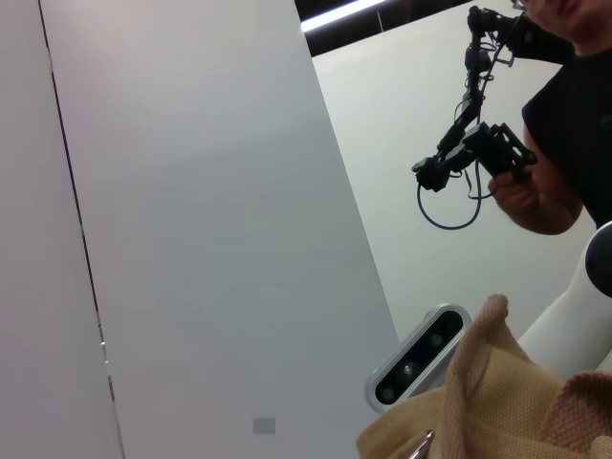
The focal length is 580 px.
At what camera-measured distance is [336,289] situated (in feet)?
2.582

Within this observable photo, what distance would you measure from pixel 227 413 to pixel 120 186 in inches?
14.36

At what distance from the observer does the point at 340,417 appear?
758mm

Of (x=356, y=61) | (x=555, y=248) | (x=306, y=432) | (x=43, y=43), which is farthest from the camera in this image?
(x=356, y=61)

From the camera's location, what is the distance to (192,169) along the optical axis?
85.4cm

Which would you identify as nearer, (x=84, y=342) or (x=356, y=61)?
(x=84, y=342)

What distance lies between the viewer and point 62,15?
0.940 m

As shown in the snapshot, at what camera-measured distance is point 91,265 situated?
2.805 feet

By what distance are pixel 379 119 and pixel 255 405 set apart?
2429 mm

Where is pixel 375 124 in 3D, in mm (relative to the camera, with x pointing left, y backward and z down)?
(-392, -3014, -557)

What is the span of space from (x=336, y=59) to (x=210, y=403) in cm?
268.6

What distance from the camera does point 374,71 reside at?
122.18 inches

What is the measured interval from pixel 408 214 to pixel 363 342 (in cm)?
212.6

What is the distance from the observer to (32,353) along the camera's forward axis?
671mm

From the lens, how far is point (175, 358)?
809 mm

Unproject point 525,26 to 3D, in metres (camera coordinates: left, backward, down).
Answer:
(-0.559, -1.458, -0.511)

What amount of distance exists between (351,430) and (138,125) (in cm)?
53.5

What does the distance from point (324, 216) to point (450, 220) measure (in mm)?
1964

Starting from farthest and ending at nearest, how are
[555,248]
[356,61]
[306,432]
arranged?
1. [356,61]
2. [555,248]
3. [306,432]

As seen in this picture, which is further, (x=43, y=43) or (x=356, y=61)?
(x=356, y=61)

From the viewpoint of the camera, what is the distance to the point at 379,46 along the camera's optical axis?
3.147 metres

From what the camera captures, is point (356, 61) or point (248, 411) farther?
point (356, 61)

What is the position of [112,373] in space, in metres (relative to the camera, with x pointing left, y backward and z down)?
(0.261, -0.820, 0.197)
